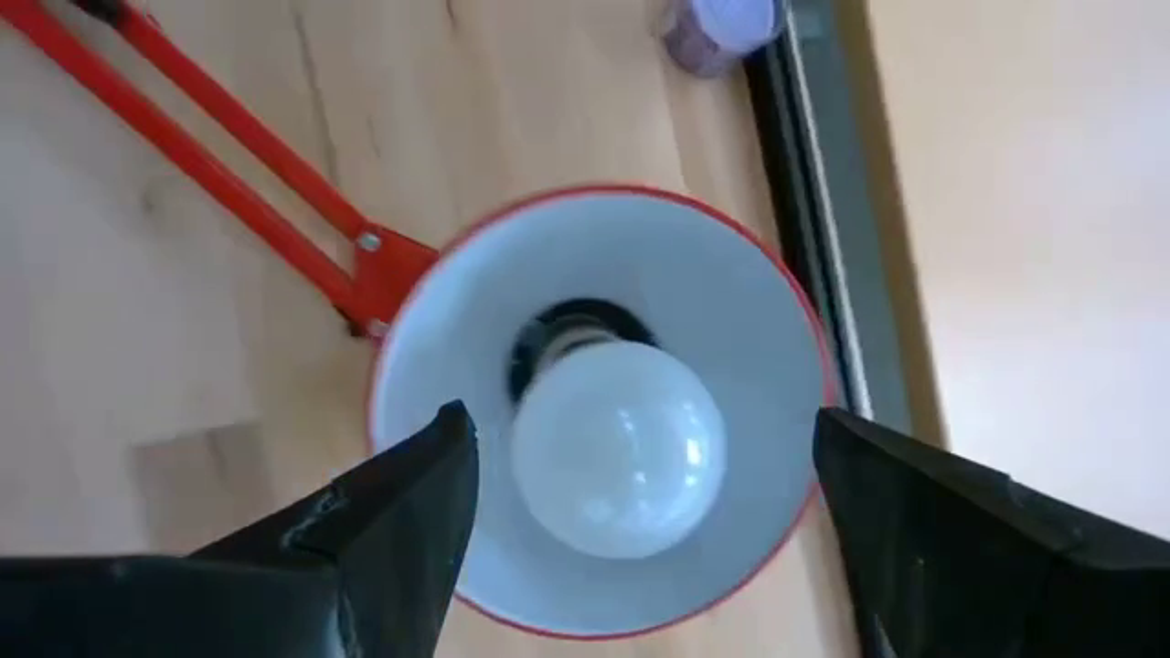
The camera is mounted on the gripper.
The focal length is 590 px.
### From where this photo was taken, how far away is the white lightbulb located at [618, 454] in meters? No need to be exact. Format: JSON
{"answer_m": 0.15}

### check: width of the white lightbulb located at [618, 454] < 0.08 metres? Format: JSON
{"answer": true}

